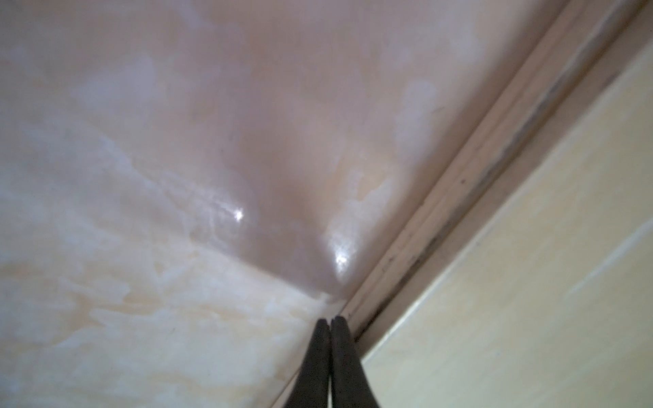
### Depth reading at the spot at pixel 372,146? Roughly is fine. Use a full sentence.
From where the picture was taken, the spot at pixel 372,146 is about 74 mm away.

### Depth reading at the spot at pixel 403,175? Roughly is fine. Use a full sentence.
From where the picture was taken, the spot at pixel 403,175 is about 80 mm away.

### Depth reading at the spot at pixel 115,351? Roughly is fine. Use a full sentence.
From where the picture was taken, the spot at pixel 115,351 is about 103 mm away.

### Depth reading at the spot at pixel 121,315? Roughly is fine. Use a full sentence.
From where the picture was taken, the spot at pixel 121,315 is about 94 mm away.

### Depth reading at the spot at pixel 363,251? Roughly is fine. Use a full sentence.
From where the picture was taken, the spot at pixel 363,251 is about 92 mm away.

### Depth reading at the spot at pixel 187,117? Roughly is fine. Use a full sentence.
From where the picture was taken, the spot at pixel 187,117 is about 66 mm away.

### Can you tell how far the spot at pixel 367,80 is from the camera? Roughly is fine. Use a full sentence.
The estimated depth of the spot at pixel 367,80 from the camera is 66 mm.

